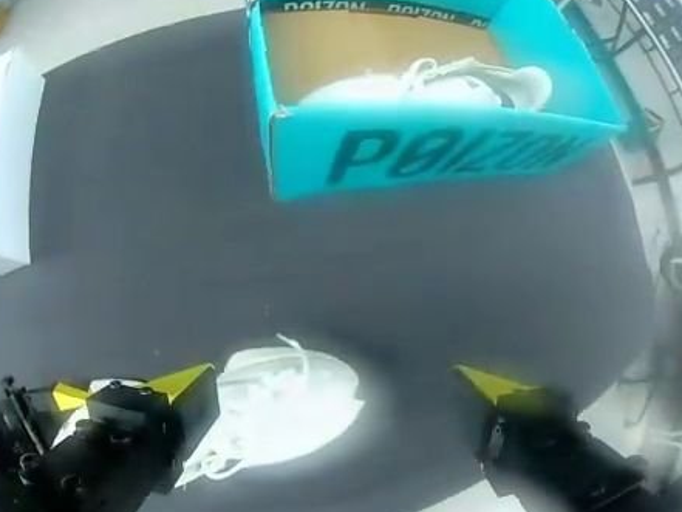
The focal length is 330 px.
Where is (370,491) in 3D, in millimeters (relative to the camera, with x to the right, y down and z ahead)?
(33, 263, 296)

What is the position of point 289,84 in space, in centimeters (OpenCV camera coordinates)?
(-5.9, -19.9, 34.0)

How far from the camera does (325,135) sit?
0.210 meters

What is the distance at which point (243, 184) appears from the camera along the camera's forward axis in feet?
1.051

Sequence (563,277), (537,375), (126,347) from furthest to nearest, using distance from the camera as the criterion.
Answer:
(563,277)
(537,375)
(126,347)

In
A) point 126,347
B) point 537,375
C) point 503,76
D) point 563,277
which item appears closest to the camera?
point 126,347

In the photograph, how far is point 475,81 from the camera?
28.0 cm

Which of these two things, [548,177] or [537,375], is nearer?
[537,375]

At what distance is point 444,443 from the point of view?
321 millimetres

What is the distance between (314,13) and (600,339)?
0.658m

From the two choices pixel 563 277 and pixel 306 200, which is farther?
pixel 563 277

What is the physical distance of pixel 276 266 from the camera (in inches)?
12.37

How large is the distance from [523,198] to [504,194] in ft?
0.112

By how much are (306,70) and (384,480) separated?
0.484 metres

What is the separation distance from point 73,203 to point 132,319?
0.157 meters

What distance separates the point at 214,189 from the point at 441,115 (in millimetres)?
230

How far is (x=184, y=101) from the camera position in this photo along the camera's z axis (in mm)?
320

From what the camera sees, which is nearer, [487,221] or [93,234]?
[93,234]

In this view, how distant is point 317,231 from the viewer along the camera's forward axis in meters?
0.327

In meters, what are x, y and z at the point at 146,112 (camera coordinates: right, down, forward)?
(-0.230, -0.170, 0.310)

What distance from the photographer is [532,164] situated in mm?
352

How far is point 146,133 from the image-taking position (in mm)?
307

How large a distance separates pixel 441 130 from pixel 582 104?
280mm
